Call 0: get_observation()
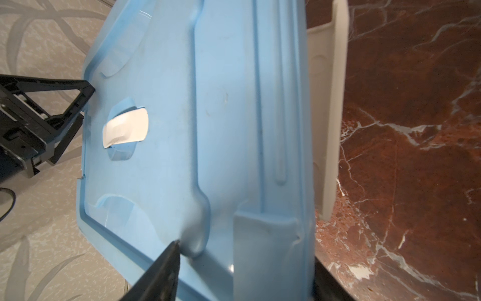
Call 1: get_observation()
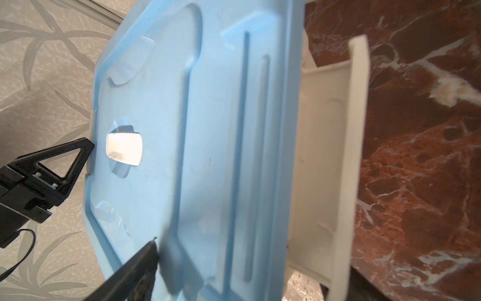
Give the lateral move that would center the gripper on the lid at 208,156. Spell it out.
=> left by one centimetre
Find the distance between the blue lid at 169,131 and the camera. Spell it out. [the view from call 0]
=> eleven centimetres
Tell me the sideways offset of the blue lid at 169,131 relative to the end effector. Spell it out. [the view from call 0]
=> left by four centimetres
